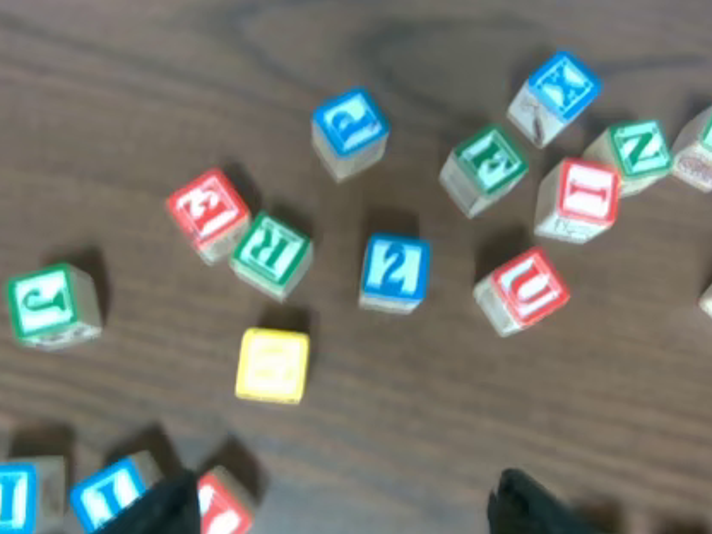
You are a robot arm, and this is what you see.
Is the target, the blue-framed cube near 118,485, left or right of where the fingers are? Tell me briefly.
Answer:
Left for the blue-framed cube near 118,485.
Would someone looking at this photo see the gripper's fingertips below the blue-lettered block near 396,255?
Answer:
Yes.
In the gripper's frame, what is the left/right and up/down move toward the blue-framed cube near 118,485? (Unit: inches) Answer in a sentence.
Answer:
You'd move 3.8 inches left and 4.2 inches down.
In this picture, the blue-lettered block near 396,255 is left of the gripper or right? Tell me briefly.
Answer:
Easy: right.
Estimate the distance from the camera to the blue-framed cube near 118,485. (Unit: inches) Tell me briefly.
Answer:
Somewhere near 9.6 inches.
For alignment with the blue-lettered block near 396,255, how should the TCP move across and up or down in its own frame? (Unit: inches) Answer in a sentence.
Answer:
You'd move 1.1 inches right and 1.0 inches down.
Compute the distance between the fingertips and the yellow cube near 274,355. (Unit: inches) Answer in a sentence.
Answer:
That's about 6.5 inches.
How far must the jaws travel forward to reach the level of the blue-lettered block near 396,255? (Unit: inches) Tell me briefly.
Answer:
Looks like 7.1 inches.
